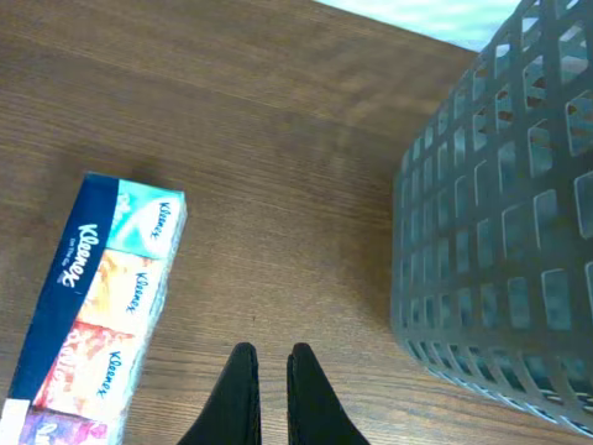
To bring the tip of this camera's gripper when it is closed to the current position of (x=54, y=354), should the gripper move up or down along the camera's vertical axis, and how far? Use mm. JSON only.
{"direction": "down", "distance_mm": 51}

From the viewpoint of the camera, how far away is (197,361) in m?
0.326

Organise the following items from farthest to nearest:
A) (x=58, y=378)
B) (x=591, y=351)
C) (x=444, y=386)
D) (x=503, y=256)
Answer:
1. (x=444, y=386)
2. (x=58, y=378)
3. (x=503, y=256)
4. (x=591, y=351)

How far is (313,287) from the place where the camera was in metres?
0.365

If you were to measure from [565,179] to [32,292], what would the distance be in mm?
359

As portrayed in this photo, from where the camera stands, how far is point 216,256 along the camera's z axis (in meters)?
0.353

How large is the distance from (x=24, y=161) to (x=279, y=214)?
22.5 cm

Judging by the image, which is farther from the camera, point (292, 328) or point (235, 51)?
point (235, 51)

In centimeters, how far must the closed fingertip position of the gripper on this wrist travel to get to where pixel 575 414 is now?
14.1

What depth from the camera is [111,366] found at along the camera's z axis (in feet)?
0.848

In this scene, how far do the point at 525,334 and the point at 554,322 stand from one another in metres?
0.018

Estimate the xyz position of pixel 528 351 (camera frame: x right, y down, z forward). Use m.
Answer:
(0.105, 0.058, 0.181)

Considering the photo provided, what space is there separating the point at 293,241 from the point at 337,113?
0.148 m

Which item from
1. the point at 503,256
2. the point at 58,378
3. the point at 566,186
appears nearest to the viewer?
the point at 566,186

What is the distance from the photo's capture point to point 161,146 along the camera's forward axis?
1.205ft

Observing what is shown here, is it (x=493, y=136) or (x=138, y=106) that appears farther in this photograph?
(x=138, y=106)

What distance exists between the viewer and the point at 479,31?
466 mm

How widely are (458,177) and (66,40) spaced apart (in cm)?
37.1

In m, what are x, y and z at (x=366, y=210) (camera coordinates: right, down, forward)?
(0.069, -0.012, 0.398)

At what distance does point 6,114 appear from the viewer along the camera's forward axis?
1.125ft

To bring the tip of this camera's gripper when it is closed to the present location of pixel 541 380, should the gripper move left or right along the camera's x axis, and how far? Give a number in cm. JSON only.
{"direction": "right", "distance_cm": 11.0}

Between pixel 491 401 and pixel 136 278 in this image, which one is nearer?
pixel 136 278

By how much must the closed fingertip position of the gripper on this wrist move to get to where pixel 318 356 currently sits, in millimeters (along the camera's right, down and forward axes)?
(21, 83, 255)

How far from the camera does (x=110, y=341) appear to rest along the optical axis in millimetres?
264

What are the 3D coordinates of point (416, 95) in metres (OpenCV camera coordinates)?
(0.135, -0.142, 0.452)

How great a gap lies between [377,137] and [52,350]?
34.2 cm

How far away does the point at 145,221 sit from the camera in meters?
0.290
